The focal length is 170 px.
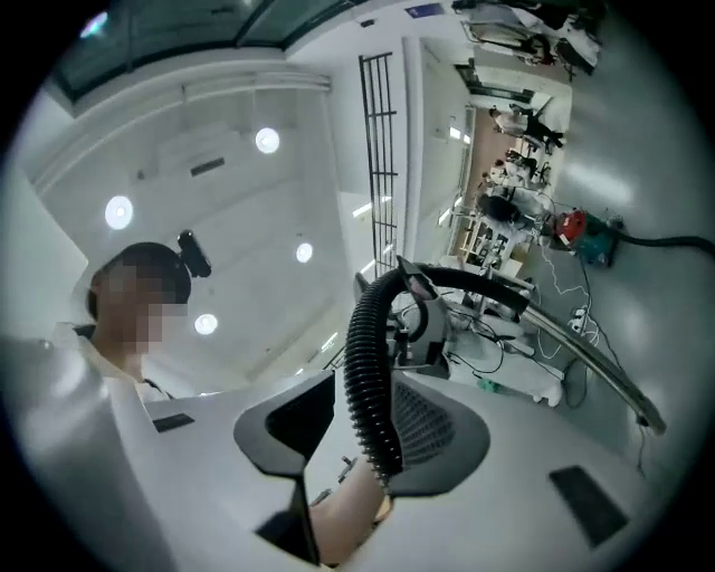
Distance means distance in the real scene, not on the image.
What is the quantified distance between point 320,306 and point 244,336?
3097 millimetres

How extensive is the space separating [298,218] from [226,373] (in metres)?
5.49

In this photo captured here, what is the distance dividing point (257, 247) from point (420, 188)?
13.963 feet

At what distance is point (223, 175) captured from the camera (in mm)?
2770

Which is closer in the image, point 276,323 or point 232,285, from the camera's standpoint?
point 232,285

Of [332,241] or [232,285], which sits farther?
[332,241]

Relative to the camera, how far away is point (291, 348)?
625.1cm

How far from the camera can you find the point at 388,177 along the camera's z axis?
10.982ft

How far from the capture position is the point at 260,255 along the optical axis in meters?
4.27

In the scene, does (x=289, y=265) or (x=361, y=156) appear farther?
(x=289, y=265)

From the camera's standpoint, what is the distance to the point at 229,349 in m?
4.20

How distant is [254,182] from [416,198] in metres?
3.87

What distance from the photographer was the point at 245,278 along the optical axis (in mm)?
4111

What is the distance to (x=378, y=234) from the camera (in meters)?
4.60

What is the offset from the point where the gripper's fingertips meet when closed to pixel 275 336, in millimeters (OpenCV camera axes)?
(-3065, 1644, 5395)

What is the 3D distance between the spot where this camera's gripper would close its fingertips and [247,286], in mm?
5237

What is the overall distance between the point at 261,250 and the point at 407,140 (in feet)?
14.29

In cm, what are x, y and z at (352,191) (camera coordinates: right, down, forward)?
(-26.2, -267.2, 425.4)

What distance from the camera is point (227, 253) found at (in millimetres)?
3529

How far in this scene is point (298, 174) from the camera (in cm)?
417.7

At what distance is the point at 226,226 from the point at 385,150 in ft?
13.26

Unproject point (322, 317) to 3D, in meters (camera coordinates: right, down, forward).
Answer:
(-1.722, 1.252, 7.165)

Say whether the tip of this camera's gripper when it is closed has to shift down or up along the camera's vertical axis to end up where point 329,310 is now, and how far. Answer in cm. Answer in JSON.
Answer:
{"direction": "down", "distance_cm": 87.5}

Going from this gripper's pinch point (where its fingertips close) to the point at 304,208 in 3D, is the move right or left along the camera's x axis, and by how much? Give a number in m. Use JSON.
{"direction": "left", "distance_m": 1.767}

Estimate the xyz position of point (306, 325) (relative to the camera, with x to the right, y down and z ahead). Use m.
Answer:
(-2.244, 1.487, 6.590)
